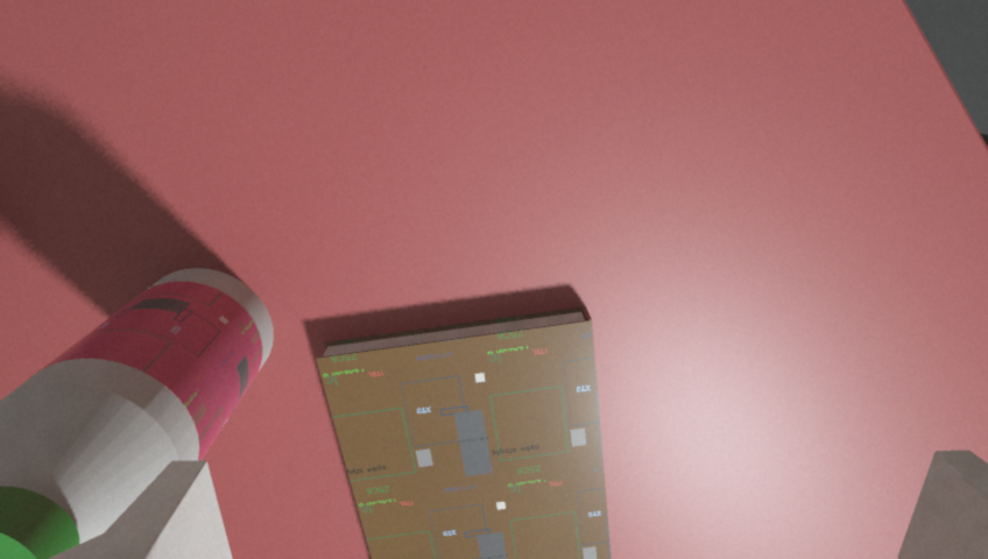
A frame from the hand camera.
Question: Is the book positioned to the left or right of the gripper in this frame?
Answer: left

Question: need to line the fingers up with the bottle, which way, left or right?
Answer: left

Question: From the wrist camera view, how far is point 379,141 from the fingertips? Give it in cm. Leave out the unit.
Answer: 18.4

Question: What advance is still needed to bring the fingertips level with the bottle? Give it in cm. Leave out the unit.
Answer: 7.6

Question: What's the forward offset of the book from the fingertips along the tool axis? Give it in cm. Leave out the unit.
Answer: 15.5

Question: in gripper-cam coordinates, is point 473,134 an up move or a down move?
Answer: up

